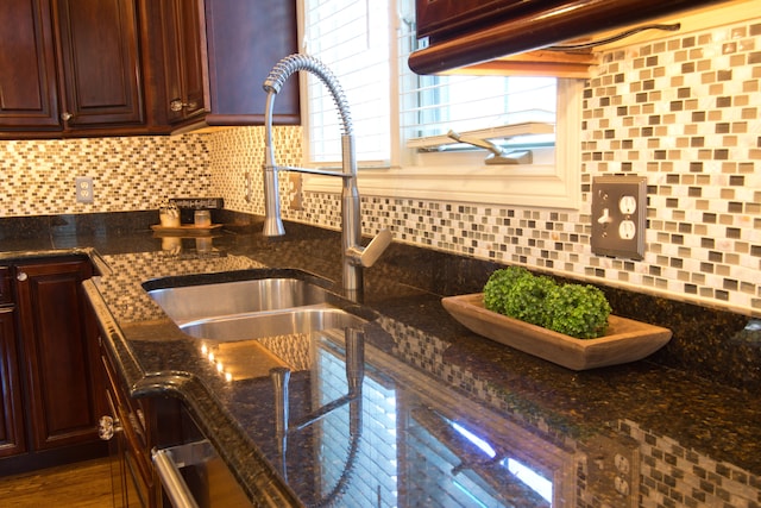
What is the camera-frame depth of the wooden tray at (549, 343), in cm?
99.5
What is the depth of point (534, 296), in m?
1.095
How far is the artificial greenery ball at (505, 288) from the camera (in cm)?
116.3
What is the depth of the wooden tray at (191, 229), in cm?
332.8
